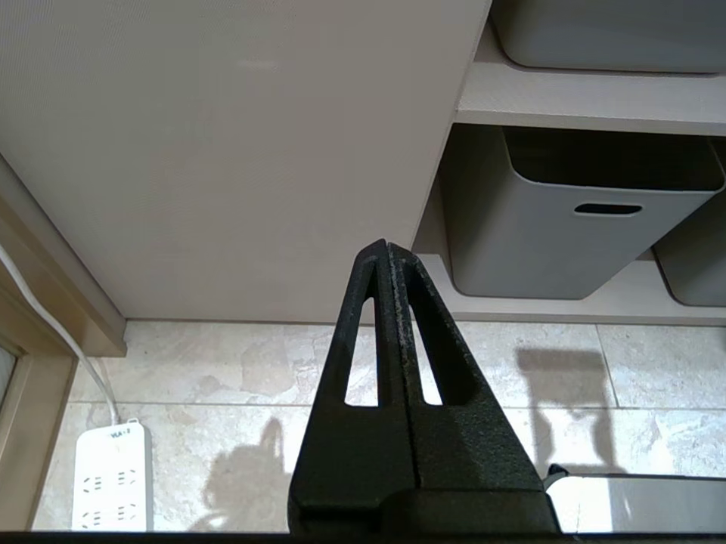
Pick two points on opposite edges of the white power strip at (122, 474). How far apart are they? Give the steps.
Physical size ≈ 10.5 cm
Endpoints: (75, 474), (150, 475)
Apparent size = √((150 - 75)² + (475 - 474)²) = 75 px
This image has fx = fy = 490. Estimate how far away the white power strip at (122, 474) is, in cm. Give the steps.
Distance = focal length × physical size / apparent size = 490 × 10.5 / 75 = 68.6 cm
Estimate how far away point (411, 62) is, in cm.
37.7
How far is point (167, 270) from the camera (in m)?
0.656
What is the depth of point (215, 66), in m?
0.379
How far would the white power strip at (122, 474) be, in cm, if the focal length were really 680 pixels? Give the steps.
Distance = focal length × physical size / apparent size = 680 × 10.5 / 75 = 95.2 cm
